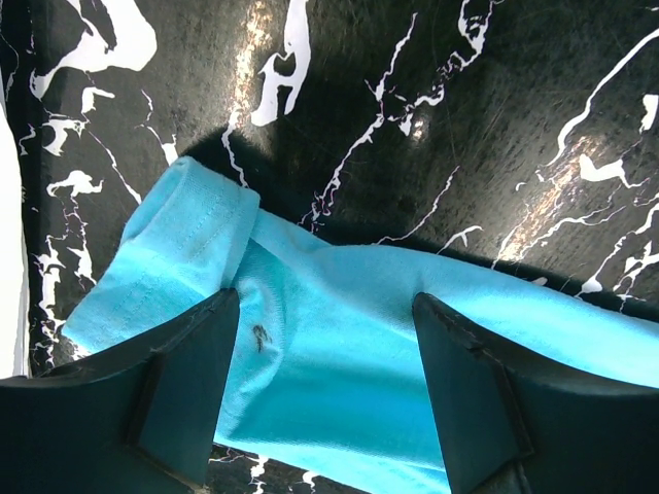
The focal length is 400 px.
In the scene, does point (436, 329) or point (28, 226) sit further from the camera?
point (28, 226)

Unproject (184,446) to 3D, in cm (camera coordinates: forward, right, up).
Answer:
(9.6, -3.5, -4.7)

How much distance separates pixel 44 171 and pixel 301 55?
10.5 centimetres

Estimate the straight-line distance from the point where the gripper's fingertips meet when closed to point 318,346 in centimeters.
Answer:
2.9

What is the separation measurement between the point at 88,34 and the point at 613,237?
18.9 centimetres

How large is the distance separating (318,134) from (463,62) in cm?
4.9

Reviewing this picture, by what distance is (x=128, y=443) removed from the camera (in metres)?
0.069

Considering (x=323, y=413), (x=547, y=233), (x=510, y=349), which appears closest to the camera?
(x=510, y=349)

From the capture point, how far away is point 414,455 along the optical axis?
6.44 inches

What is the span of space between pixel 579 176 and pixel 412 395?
0.109m

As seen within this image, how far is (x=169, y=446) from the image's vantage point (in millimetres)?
86

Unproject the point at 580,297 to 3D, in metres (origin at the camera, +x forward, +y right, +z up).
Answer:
(0.161, 0.101, -0.019)

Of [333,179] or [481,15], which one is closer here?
[481,15]

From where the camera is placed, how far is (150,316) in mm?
156

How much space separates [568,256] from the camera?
0.151m

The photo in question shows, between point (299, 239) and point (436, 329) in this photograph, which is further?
point (299, 239)

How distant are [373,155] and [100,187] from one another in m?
0.102

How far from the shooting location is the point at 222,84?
0.126 metres

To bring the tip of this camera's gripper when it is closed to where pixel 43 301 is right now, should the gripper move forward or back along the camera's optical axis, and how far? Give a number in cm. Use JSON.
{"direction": "forward", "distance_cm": 3.5}

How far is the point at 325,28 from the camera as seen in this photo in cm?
11.6

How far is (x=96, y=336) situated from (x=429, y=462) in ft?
0.470

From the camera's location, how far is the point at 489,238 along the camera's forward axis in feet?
0.490

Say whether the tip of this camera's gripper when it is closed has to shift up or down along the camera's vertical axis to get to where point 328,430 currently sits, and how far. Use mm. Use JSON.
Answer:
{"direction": "down", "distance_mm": 55}

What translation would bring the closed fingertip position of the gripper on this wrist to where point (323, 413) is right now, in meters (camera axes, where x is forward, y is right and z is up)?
(0.018, -0.001, -0.049)

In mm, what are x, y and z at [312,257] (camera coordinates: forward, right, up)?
(146, -7, -3)

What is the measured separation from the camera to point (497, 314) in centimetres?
15.2

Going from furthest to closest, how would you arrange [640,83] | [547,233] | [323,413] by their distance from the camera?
[323,413], [547,233], [640,83]
